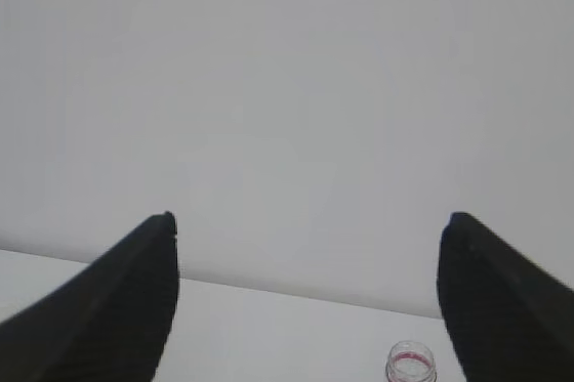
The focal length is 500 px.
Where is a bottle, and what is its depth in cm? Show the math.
Position in the image: (411, 369)
Edge pixels: (385, 365), (435, 365)
Size in the image = 435 - 385 = 50 px
Actual size ≈ 3.1 cm
Depth = focal length × actual size / size in the image = 500 × 3.1 / 50 = 31.0 cm
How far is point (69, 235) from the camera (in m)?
0.762
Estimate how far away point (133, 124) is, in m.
0.644
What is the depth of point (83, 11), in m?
0.603
